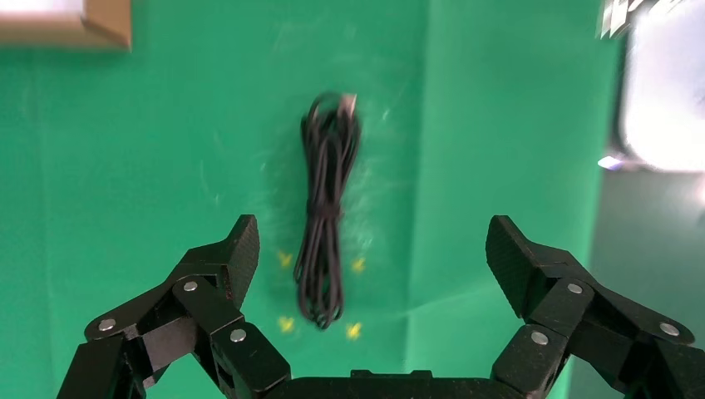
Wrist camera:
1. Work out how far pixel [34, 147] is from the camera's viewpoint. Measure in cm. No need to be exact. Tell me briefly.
Seen from the camera, pixel [34, 147] lies at a depth of 32 centimetres.
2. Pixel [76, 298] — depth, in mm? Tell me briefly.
In camera coordinates, pixel [76, 298] has a depth of 332 millimetres.
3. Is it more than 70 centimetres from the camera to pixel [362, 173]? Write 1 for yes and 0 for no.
0
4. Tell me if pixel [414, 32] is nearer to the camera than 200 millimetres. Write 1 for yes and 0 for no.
0
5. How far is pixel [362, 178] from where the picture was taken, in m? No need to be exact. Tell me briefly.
Along the camera's viewing axis, pixel [362, 178] is 0.32 metres out.
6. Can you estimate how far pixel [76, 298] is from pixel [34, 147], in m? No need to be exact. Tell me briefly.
Taking depth into account, pixel [34, 147] and pixel [76, 298] are 0.14 metres apart.
